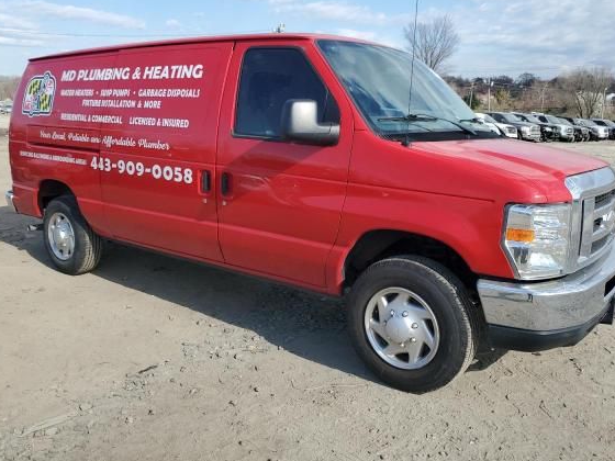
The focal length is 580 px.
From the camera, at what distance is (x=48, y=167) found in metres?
5.78

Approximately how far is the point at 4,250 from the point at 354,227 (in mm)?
5058

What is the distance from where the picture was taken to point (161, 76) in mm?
4656

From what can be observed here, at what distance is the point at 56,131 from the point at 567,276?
15.6 ft

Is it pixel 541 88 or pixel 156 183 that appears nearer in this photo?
pixel 156 183

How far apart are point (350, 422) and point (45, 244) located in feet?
14.0

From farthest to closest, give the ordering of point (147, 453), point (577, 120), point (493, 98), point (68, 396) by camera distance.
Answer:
1. point (493, 98)
2. point (577, 120)
3. point (68, 396)
4. point (147, 453)

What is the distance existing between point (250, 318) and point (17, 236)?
14.4ft

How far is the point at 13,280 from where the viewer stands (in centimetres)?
573

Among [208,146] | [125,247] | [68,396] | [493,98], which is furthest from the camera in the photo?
[493,98]

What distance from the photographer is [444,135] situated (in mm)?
3787

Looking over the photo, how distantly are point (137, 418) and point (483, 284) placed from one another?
2079 mm

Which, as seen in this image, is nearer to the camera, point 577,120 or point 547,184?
point 547,184

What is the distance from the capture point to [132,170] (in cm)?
485

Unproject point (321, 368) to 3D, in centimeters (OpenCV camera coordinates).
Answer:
(9, 93, 391)

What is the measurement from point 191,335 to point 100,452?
1.52 meters

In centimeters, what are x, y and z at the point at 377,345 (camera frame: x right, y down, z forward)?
(44, 73, 366)

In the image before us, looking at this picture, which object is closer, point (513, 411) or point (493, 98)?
point (513, 411)

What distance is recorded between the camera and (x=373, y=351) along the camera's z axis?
365 cm

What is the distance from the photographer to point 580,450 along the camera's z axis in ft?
9.80

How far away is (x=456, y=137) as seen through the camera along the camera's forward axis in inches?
151

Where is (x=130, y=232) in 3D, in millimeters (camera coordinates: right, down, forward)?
(-1549, 14, 5088)

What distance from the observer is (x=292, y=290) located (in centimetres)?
547
